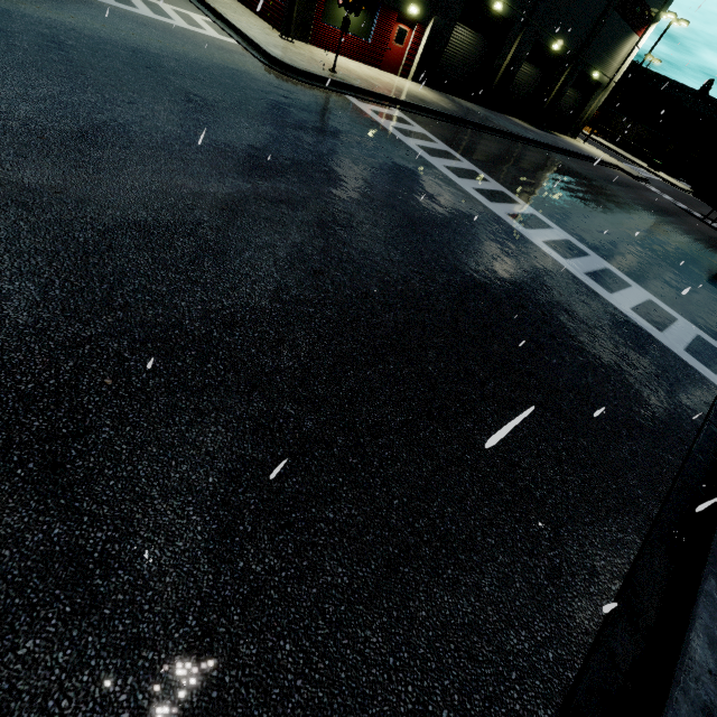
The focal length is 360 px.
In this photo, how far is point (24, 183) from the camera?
4191 millimetres

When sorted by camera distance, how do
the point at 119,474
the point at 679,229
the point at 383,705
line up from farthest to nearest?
the point at 679,229 > the point at 119,474 > the point at 383,705

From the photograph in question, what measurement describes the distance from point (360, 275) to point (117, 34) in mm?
9718

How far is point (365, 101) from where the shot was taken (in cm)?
1402

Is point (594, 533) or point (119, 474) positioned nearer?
point (119, 474)

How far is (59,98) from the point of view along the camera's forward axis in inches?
229

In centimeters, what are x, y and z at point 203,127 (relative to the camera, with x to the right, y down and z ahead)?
(-304, -453, 702)

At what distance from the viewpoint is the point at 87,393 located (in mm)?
2846

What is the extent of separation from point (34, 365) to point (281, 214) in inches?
159

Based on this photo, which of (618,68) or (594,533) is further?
(618,68)

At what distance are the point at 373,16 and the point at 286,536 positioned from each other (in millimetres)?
23596

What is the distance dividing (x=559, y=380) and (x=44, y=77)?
9.82 meters

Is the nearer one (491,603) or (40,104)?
(491,603)

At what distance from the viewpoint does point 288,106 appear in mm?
9906

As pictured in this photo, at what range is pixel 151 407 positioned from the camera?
296 centimetres

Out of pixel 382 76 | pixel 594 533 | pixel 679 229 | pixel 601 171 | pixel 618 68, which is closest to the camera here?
pixel 594 533

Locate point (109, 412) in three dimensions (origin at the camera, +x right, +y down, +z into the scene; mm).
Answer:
(-1951, 425, 2807)

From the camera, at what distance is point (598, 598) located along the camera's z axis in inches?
127

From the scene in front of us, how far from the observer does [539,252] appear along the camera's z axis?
360 inches

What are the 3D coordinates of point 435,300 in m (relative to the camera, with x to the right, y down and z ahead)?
(1.22, -0.92, 5.71)

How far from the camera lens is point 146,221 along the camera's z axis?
178 inches

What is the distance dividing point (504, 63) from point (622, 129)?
5053 centimetres

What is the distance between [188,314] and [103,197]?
2.26m
